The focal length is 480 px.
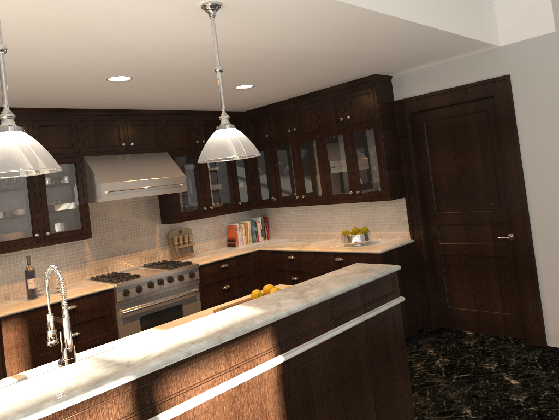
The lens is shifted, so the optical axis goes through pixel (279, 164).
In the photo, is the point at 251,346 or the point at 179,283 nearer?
the point at 251,346

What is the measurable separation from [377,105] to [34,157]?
144 inches

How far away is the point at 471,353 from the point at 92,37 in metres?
3.83

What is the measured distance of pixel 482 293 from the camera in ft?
14.9

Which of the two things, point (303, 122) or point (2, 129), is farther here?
point (303, 122)

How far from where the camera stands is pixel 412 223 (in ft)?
16.1

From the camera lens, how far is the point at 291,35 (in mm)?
3115

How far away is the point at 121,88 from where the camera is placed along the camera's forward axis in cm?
404

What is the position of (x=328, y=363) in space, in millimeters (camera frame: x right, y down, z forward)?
(239, 971, 2356)

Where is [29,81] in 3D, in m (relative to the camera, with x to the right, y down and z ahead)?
(-1.79, -0.59, 3.45)

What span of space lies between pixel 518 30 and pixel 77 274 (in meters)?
4.66

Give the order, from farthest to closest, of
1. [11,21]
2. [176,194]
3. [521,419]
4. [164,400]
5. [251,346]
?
[176,194]
[521,419]
[11,21]
[251,346]
[164,400]

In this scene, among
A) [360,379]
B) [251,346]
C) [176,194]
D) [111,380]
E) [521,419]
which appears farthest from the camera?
[176,194]

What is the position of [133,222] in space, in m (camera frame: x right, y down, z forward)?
(-1.59, 0.63, 5.26)

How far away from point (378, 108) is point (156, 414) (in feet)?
12.0

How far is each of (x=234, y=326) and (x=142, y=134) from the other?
352 centimetres

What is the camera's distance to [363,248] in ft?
15.4

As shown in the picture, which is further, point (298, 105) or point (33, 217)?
point (298, 105)

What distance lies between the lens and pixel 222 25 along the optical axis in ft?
9.06

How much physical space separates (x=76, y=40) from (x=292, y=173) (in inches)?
130

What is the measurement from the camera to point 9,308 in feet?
12.9

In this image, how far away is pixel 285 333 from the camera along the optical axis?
2178 millimetres

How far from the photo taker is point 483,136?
4446 mm
